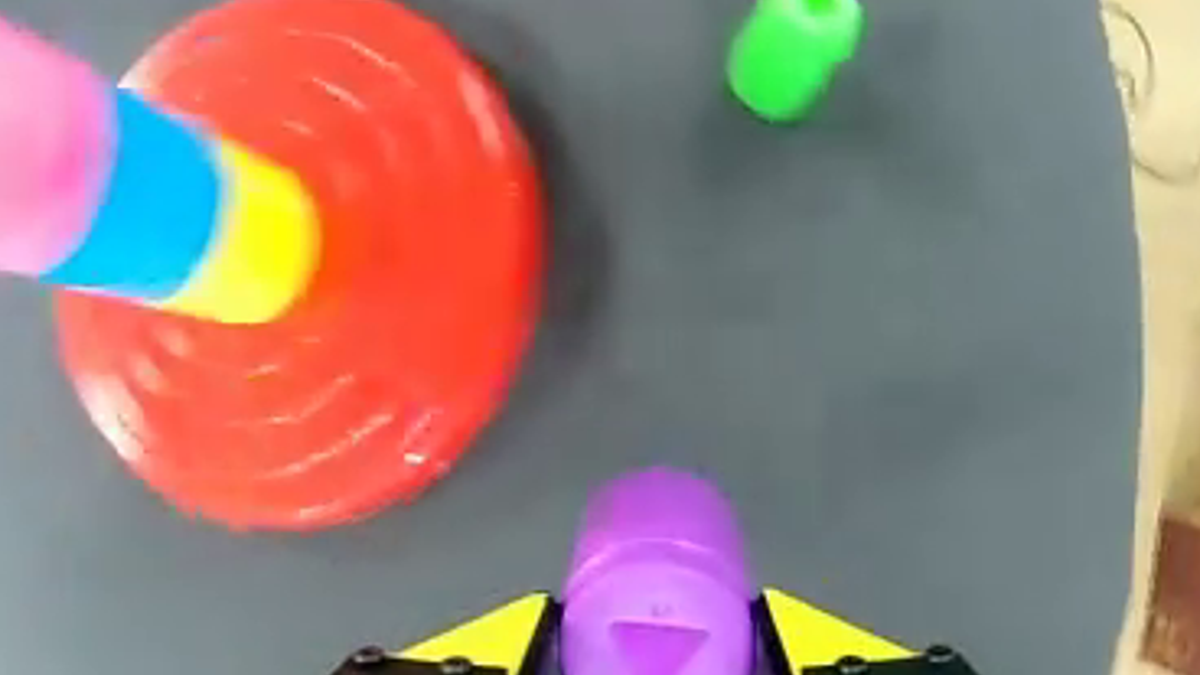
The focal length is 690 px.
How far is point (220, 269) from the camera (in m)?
0.133
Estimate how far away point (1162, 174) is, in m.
1.047
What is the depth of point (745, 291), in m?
0.212
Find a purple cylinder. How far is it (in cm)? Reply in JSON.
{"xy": [657, 585], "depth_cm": 10.3}
